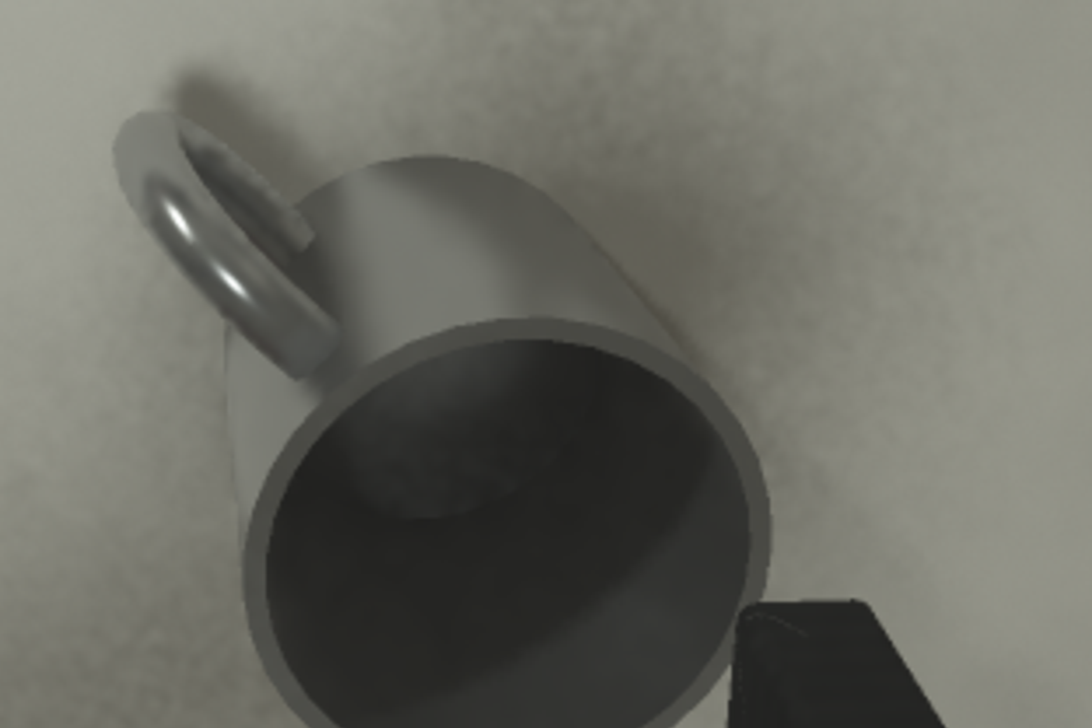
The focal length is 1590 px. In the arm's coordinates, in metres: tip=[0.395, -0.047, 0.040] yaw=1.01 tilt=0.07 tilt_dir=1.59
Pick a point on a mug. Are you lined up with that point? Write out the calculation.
Mug: pixel (470, 484)
Where the gripper would land: (248, 277)
Offset right in the picture ≈ 0.041 m
Offset up in the picture ≈ -0.065 m
Picture right, in the arm's axes = (cos(yaw), sin(yaw)) = (cos(1.01), sin(1.01)) = (0.532, 0.847)
Picture up, in the arm's axes = (-sin(yaw), cos(yaw)) = (-0.847, 0.532)
Move = offset right × picture right + offset up × picture up = 0.041 × (0.532, 0.847) + (-0.065) × (-0.847, 0.532) = (0.077, 0.000) m
Target = tip + move = (0.395, -0.047) + (0.077, 0.000) = (0.472, -0.047) m
Length of the move = √(0.077² + 0.000²) = 0.077 m
Lined up (within 0.02 m)? 0.077 ≥ 0.02, so no
